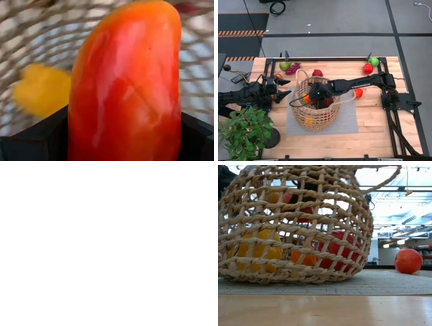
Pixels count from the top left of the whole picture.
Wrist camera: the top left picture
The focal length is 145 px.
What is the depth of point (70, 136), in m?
0.074
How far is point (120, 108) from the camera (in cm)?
6.2
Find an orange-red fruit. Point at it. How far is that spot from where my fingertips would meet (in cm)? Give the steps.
Where the fingertips would meet: at (117, 106), depth ≈ 10.9 cm
Orange-red fruit: at (127, 80), depth ≈ 6.2 cm
Ahead = object depth − fingertip depth = 6.2 − 10.9 = -4.7 cm
Right of the fingertips ≈ 0.0 cm
Down from the fingertips ≈ -1.9 cm
Distance = √(ahead² + right² + down²) = √((-4.7)² + 0.0² + (-1.9)²) = 5.1 cm
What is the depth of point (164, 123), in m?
0.065
